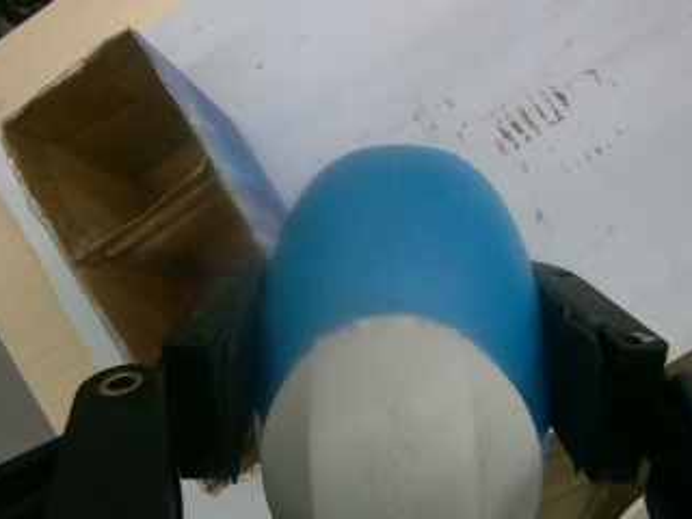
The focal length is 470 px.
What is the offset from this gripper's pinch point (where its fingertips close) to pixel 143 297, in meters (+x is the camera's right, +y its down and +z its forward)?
(-0.142, 0.018, 0.192)

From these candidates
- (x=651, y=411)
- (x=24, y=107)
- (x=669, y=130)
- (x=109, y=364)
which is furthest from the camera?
(x=109, y=364)

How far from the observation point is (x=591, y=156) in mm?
399

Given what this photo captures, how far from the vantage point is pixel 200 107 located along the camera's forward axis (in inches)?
11.95

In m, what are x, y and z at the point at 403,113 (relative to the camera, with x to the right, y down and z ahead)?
(0.050, -0.128, 0.411)

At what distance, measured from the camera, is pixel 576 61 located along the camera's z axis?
15.78 inches

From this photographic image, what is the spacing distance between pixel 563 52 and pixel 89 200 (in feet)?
1.299

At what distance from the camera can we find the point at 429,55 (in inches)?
16.15

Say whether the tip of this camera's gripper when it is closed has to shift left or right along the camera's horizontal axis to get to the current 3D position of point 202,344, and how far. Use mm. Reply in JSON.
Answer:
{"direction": "left", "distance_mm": 31}

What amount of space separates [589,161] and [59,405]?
54.1cm

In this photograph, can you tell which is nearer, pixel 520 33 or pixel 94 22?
pixel 520 33

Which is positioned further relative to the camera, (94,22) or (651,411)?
(94,22)

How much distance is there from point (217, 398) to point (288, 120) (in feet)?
1.240

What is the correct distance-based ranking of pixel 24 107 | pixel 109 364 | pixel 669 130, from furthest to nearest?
pixel 109 364 > pixel 669 130 > pixel 24 107

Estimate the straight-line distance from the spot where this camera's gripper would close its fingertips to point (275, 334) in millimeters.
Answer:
37

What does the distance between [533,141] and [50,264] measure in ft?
1.498

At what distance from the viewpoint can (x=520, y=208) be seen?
0.403m

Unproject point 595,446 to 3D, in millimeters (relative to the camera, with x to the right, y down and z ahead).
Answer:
(41, 31, 76)

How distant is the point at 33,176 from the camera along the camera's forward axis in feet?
0.902

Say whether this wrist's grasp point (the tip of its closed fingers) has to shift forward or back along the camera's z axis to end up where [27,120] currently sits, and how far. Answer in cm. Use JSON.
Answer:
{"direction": "forward", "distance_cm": 16.5}

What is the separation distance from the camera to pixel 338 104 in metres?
0.416

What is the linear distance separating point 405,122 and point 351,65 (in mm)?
70

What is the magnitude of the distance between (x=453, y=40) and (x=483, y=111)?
6.9cm

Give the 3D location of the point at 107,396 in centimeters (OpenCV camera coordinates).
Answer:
(-3.3, 1.9, 6.5)

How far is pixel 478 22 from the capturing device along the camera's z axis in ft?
1.336

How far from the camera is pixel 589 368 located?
7.6cm

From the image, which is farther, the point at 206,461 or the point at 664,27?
the point at 664,27
